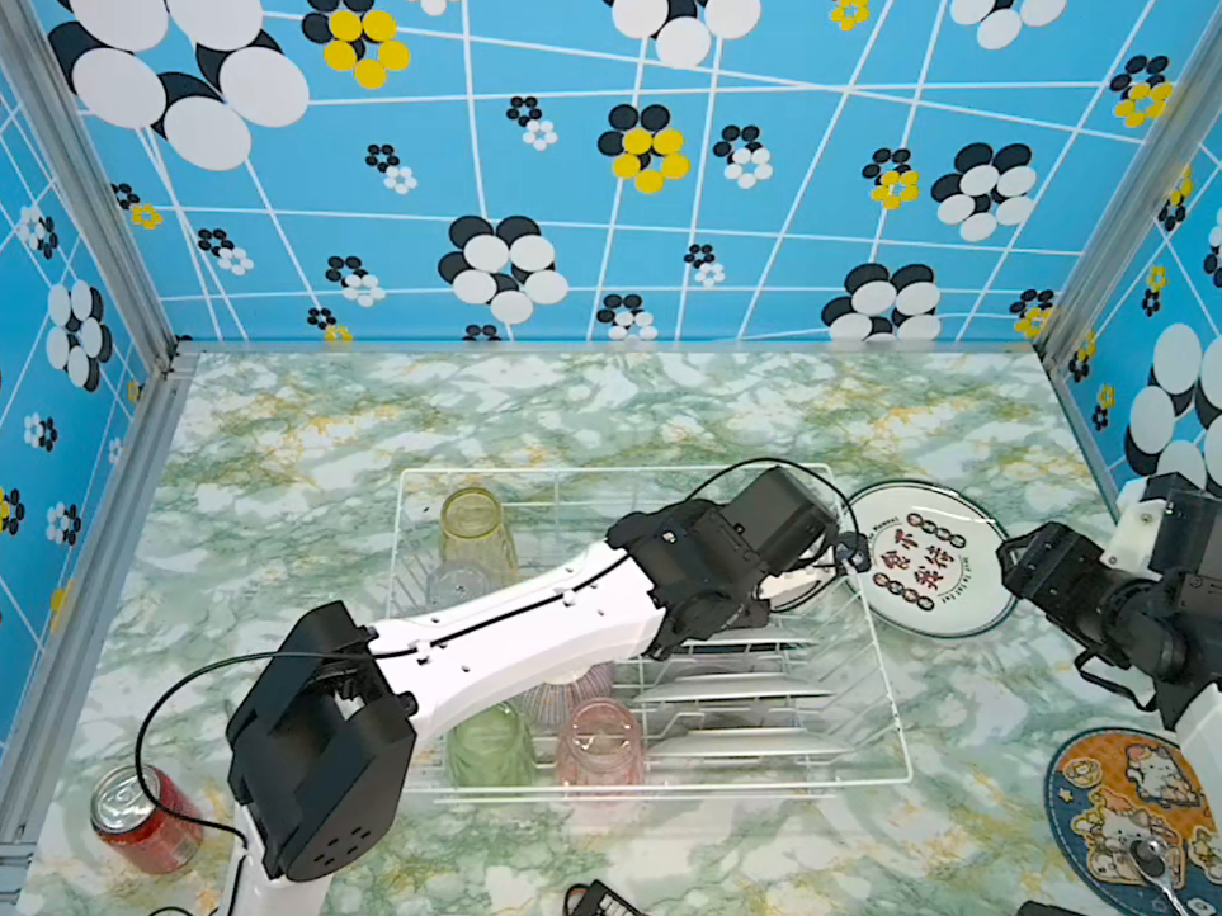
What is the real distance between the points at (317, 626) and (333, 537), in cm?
56.0
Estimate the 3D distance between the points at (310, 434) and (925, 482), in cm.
72.9
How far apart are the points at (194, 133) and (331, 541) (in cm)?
47.3
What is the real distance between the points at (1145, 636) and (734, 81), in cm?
65.8
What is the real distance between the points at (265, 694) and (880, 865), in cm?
60.1
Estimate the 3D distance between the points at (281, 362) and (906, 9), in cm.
82.9
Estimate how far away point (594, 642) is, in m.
0.556
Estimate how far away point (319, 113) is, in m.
1.010
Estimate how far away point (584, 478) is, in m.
1.097
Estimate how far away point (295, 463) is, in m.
1.116
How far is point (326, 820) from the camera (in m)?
0.464
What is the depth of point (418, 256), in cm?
117.2
